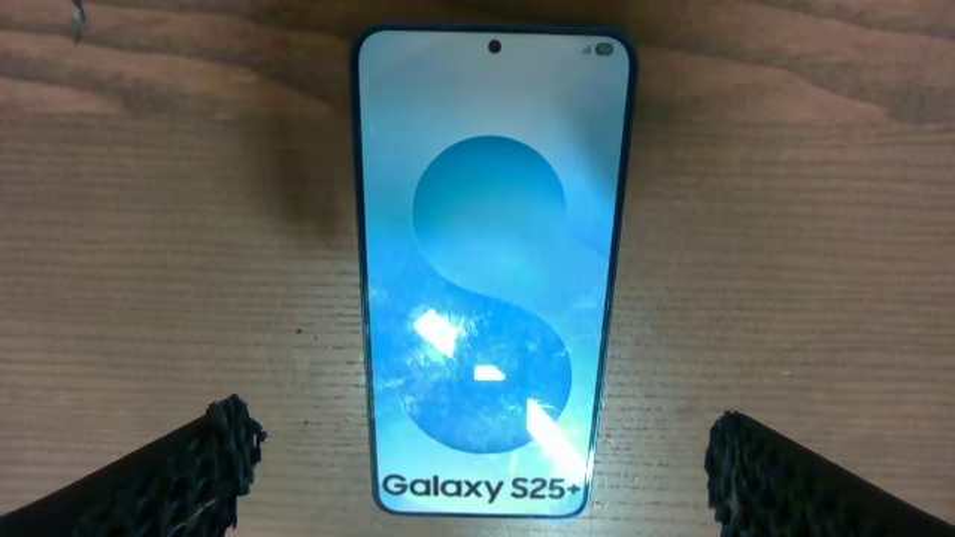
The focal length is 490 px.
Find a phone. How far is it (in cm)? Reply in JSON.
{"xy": [493, 105], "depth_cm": 13.0}
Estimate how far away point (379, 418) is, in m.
0.159
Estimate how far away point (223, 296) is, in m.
0.155
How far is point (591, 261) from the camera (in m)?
0.144
